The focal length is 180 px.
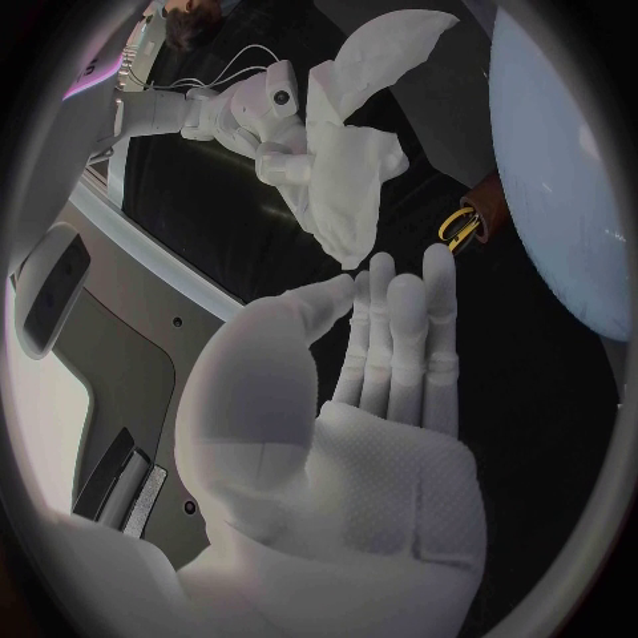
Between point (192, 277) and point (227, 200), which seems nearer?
point (227, 200)

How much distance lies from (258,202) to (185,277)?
3.069 feet

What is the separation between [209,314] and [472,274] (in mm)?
1788

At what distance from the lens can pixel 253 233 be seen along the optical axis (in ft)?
3.900

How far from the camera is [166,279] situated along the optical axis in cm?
123.3

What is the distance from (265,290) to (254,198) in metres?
0.681

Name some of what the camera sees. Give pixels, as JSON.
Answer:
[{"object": "white sheet mask", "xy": [340, 161]}, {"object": "pale blue balloon", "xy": [573, 161]}]

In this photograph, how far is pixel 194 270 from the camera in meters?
1.412

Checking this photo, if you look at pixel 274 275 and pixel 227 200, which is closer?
pixel 227 200

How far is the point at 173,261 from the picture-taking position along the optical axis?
1.291m

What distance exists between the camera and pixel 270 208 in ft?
3.493

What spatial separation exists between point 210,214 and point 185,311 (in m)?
0.713

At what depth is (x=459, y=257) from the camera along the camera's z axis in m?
0.326

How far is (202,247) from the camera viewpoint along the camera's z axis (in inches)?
49.73

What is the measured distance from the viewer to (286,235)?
47.28 inches

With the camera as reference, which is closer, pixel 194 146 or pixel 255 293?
pixel 194 146

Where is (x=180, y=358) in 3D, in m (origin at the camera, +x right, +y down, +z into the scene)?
(-1.136, 0.243, 1.172)

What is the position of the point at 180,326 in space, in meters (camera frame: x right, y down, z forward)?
(-1.195, 0.040, 1.246)
